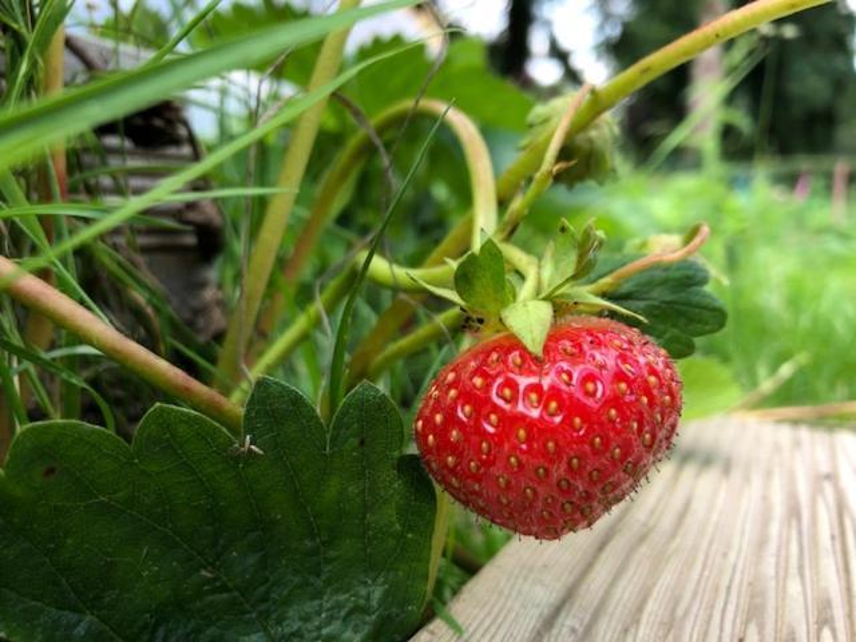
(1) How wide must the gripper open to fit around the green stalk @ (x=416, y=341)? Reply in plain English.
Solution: It measures about 0.3 centimeters.
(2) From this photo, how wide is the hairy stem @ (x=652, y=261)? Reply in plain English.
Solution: Best guess: 0.2 centimeters.
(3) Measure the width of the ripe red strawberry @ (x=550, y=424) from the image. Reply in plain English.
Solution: Roughly 3.4 centimeters.
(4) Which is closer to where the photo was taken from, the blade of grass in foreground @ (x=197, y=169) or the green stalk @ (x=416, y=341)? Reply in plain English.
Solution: The blade of grass in foreground is nearer.
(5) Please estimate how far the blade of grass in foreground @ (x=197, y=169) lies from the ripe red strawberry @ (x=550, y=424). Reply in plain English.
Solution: The distance is about 5.7 centimeters.
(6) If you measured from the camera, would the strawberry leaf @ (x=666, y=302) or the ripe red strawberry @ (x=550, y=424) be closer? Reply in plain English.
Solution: The ripe red strawberry, it seems.
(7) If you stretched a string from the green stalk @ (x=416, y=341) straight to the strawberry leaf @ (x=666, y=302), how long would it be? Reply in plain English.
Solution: Around 3.9 centimeters, point to point.
